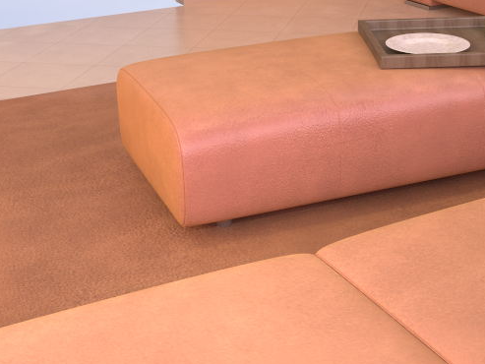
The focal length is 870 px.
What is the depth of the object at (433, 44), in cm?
252.1
